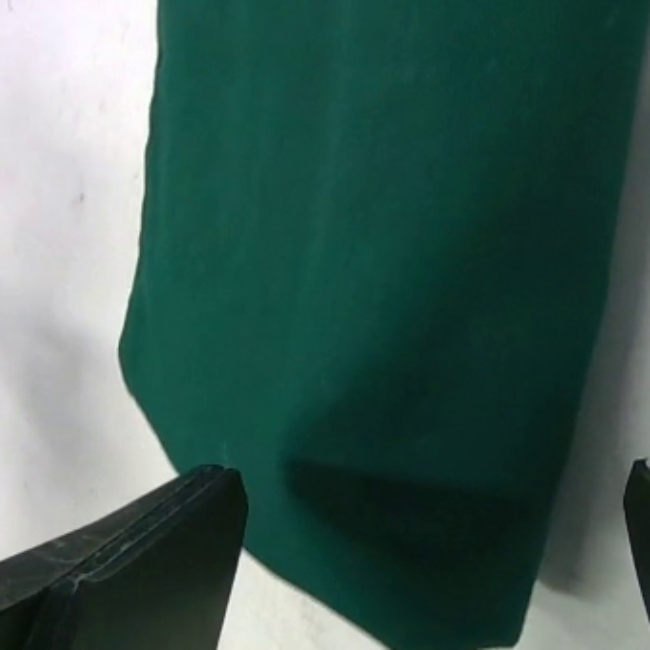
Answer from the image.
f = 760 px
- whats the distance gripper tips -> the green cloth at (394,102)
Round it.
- 7 cm
